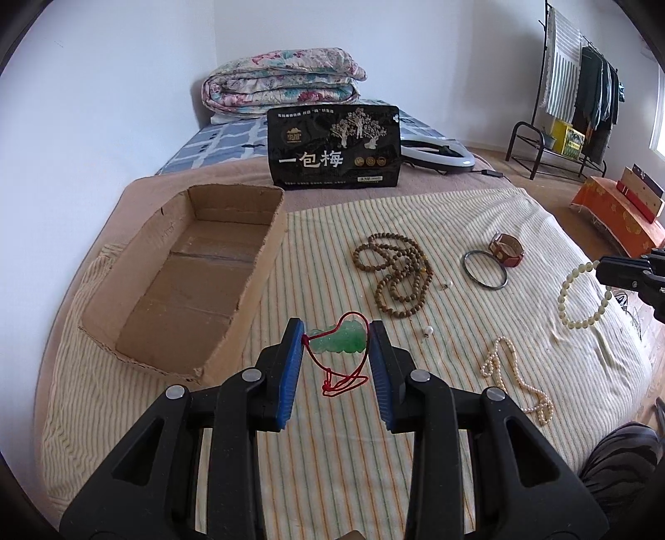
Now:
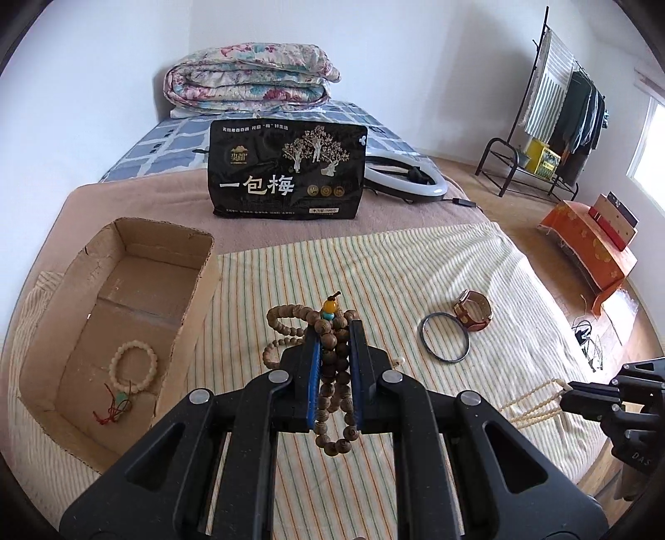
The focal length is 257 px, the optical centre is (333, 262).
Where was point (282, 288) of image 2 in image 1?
[342, 234]
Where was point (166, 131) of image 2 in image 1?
[210, 135]
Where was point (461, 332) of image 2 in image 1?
[498, 266]
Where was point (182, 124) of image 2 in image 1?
[224, 128]
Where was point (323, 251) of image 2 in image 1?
[374, 208]
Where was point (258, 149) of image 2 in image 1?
[309, 130]
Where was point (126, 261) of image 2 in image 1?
[196, 225]
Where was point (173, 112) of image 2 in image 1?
[213, 119]
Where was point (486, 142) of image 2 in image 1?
[511, 127]
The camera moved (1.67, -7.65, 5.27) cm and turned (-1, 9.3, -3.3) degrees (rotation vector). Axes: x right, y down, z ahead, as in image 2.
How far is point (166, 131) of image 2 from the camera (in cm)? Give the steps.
In image 1: (210, 135)
Lens distortion: too large to triangulate
Depth: about 70.4 cm
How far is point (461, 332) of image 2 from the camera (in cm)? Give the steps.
In image 1: (498, 266)
Lens distortion: too large to triangulate
Depth: about 28.9 cm
